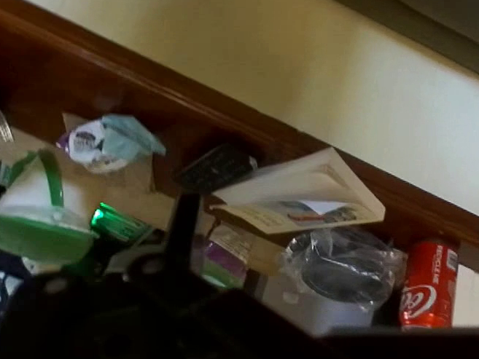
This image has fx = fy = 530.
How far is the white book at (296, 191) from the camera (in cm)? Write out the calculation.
Real span ~ 19.1 cm
Edges: (221, 200), (363, 184)
Apparent span = sqrt((363 - 221)**2 + (200 - 184)**2) = 143 px
Depth = focal length * real span / apparent span = 530 * 19.1 / 143 = 70.8 cm
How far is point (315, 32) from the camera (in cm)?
87.2
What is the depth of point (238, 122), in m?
0.637
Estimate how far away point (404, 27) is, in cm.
91.8
